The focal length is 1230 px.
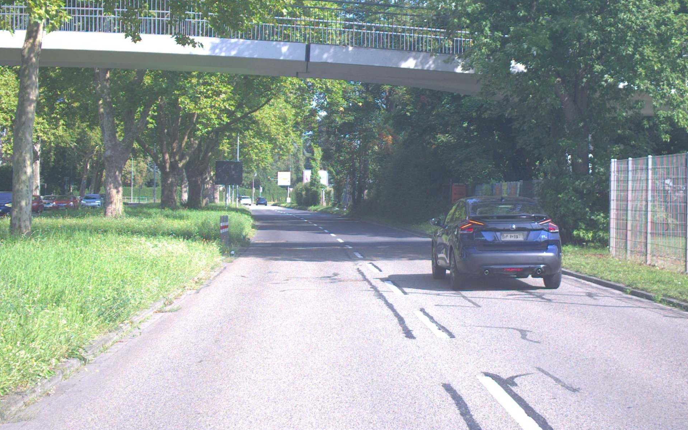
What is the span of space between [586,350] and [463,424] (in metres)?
4.49

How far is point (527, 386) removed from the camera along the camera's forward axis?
395 inches

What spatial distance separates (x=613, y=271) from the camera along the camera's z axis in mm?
22719

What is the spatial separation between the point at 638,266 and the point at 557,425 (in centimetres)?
1547

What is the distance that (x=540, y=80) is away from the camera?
2956 cm

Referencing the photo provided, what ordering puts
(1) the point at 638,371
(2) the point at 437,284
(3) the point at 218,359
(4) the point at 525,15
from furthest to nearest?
(4) the point at 525,15 → (2) the point at 437,284 → (3) the point at 218,359 → (1) the point at 638,371

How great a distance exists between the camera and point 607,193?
29689 millimetres

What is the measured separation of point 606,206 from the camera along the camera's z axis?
96.9 feet

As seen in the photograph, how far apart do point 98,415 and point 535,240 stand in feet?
37.9

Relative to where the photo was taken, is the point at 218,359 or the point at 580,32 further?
the point at 580,32

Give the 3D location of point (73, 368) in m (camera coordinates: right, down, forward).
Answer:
(-2.35, 1.33, 10.74)

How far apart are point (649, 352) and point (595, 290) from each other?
7.84m

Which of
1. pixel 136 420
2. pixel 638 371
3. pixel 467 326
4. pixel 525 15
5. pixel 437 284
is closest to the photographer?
pixel 136 420

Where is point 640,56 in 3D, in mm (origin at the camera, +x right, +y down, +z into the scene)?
(6310, -3351, 26233)

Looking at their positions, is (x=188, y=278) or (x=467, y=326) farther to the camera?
(x=188, y=278)

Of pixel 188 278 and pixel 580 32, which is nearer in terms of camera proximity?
pixel 188 278

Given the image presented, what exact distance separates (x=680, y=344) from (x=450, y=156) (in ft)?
137

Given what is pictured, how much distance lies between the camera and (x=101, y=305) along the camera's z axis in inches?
521

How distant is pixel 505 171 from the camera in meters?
52.0

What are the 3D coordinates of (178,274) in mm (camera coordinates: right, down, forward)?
(-2646, 945, 19788)

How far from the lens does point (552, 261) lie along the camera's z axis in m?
19.0

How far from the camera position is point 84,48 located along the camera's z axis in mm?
33596

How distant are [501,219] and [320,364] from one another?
8.37 meters
